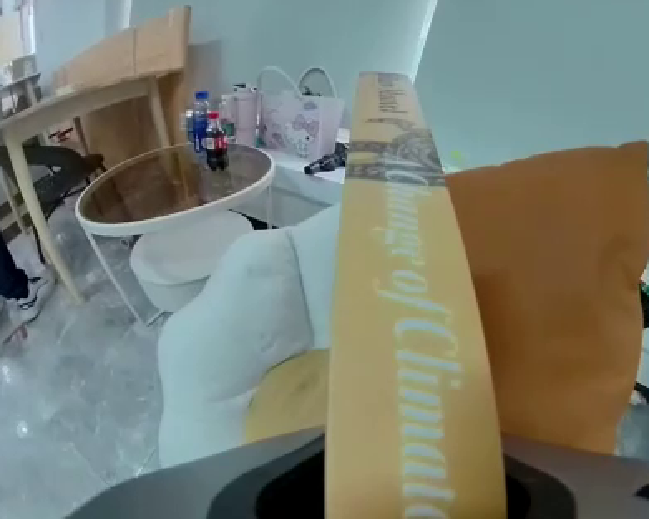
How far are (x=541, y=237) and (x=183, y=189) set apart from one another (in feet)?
4.212

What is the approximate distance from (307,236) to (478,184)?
364 millimetres

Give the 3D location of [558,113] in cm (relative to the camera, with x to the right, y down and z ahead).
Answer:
(71.0, -52.3, 55.8)

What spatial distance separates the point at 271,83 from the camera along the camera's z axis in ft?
2.825

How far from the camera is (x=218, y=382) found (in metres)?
0.444

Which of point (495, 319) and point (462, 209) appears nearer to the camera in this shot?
point (495, 319)

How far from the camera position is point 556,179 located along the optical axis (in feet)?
0.773

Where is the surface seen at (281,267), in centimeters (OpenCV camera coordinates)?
(-9.3, 1.7, 54.9)

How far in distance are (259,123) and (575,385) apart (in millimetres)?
1215

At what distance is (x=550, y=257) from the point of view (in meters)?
0.218

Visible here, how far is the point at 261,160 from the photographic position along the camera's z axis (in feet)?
2.774

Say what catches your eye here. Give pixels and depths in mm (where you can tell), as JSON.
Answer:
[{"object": "round glass table", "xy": [171, 186]}, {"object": "white seat", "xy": [238, 325], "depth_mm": 491}]

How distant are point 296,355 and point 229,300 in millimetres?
183

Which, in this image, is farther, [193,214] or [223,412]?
[193,214]

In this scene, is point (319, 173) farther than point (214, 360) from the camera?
Yes

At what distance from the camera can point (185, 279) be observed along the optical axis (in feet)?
2.421

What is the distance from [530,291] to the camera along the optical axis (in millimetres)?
227

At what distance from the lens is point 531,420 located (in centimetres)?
18.6
